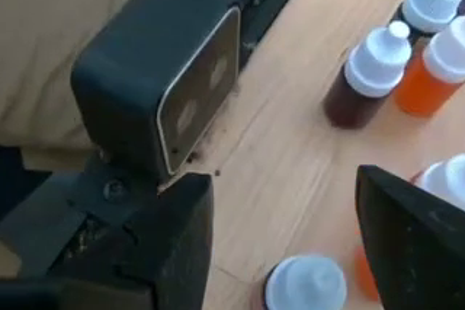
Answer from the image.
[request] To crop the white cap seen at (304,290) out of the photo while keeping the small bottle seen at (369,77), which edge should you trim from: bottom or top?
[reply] Bottom.
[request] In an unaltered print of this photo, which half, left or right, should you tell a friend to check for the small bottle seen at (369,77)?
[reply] Right.
